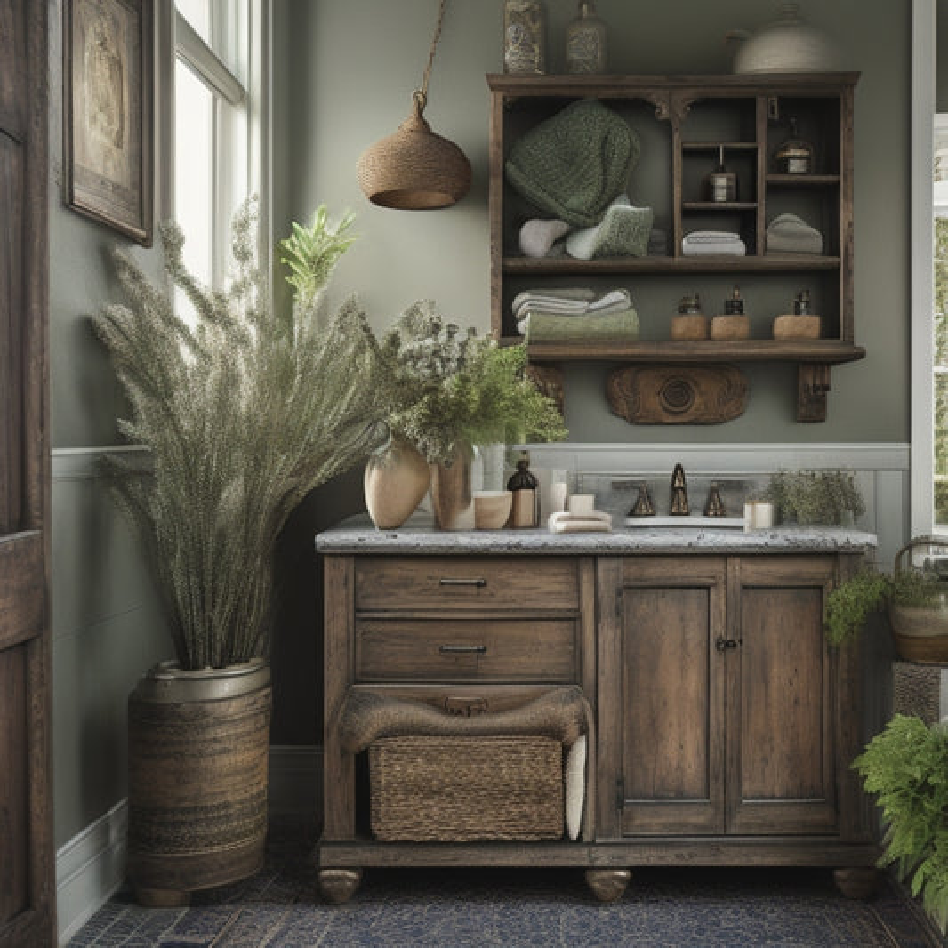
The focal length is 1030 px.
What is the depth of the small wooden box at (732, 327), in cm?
309.2
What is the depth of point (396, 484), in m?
2.760
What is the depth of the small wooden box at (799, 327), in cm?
307.8
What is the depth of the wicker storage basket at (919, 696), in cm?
271.7
